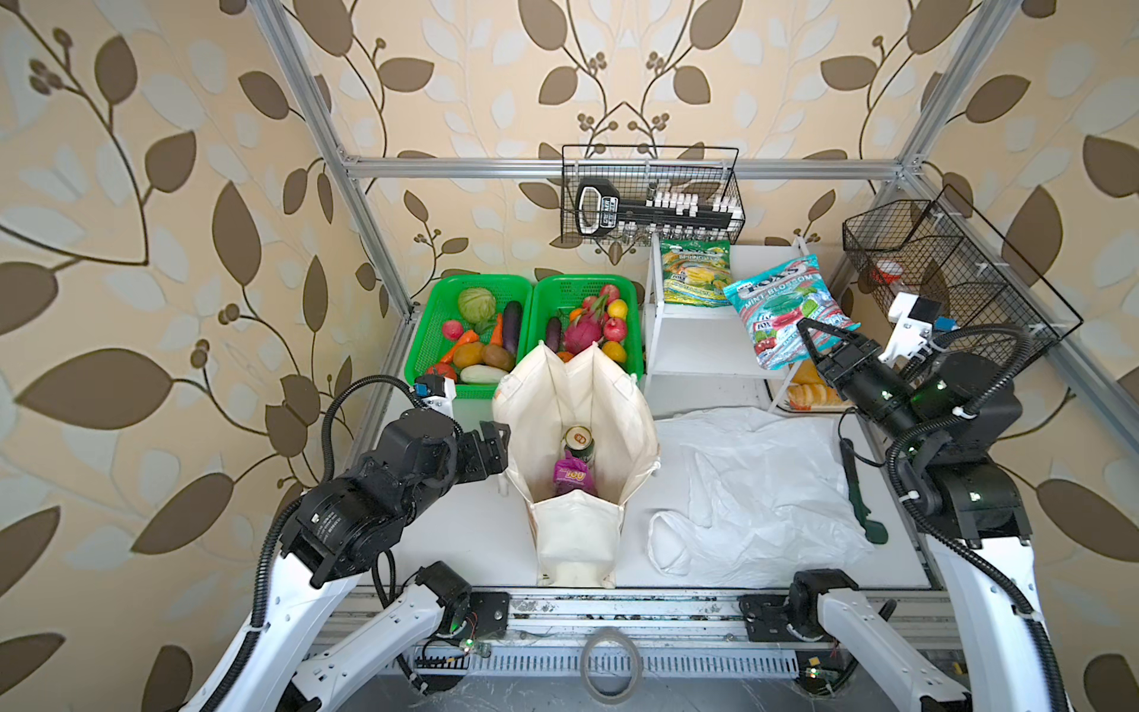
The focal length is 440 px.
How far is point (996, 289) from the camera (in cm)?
69.4
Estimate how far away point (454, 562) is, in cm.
82.4
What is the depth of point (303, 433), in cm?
84.6
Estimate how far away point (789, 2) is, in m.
0.727
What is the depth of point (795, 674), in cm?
70.7
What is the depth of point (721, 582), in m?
0.770
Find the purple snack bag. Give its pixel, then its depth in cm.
(569, 473), 78.3 cm
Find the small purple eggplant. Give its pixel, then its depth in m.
(553, 327), 1.143 m
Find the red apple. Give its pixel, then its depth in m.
(615, 329), 1.084 m
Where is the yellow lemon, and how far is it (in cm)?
(617, 308), 111.4 cm
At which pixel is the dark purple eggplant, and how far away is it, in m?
(512, 312), 1.163 m
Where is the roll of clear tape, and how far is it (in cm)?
(617, 635), 75.3 cm
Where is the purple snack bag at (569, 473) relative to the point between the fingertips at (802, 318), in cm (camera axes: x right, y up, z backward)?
-31.8, -26.3, -20.3
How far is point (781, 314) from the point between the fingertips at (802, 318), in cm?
2.7
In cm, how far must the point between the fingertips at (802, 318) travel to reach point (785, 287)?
5.8
